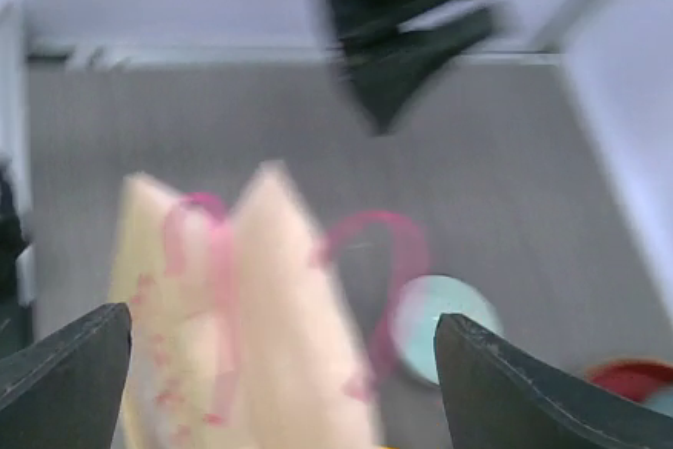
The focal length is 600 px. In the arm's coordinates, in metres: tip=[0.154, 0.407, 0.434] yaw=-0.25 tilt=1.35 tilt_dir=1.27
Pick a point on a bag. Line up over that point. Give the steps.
Bag: pixel (249, 406)
Where the gripper would land: (203, 440)
Gap right in the image ≈ 0.020 m
Gap up in the image ≈ 0.014 m
Image right, in the arm's axes = (cos(yaw), sin(yaw)) = (cos(-0.25), sin(-0.25)) = (0.969, -0.247)
Image up, in the arm's axes = (-sin(yaw), cos(yaw)) = (0.247, 0.969)
Move = gap right × image right + gap up × image up = 0.020 × (0.969, -0.247) + 0.014 × (0.247, 0.969) = (0.023, 0.009) m
New position = tip + move = (0.154, 0.407) + (0.023, 0.009) = (0.177, 0.416) m
Distance to move = √(0.023² + 0.009²) = 0.025 m
Lined up before the move (within 0.02 m)? 0.025 ≥ 0.02, so no
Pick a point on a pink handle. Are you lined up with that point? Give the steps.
Pink handle: pixel (222, 246)
Where the gripper would land: (203, 440)
Gap right in the image ≈ -0.001 m
Gap up in the image ≈ 0.089 m
Image right, in the arm's axes = (cos(yaw), sin(yaw)) = (cos(-0.25), sin(-0.25)) = (0.969, -0.247)
Image up, in the arm's axes = (-sin(yaw), cos(yaw)) = (0.247, 0.969)
Move = gap right × image right + gap up × image up = -0.001 × (0.969, -0.247) + 0.089 × (0.247, 0.969) = (0.021, 0.086) m
New position = tip + move = (0.154, 0.407) + (0.021, 0.086) = (0.175, 0.493) m
Distance to move = √(0.021² + 0.086²) = 0.089 m
Lined up (within 0.02 m)? 0.089 ≥ 0.02, so no
